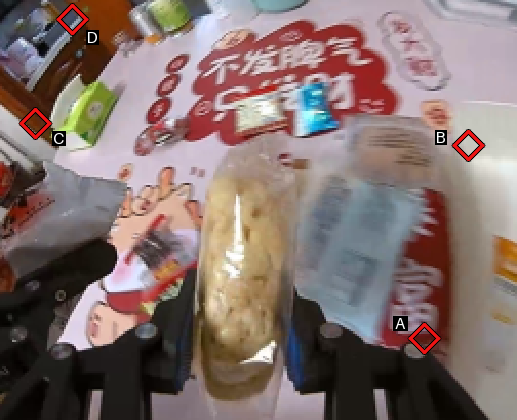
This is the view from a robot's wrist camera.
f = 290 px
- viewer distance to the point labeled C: 1005 millimetres
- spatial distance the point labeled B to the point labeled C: 1525 millimetres
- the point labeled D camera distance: 1173 millimetres
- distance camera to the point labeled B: 246 millimetres
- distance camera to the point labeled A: 217 millimetres
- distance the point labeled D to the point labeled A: 2029 millimetres
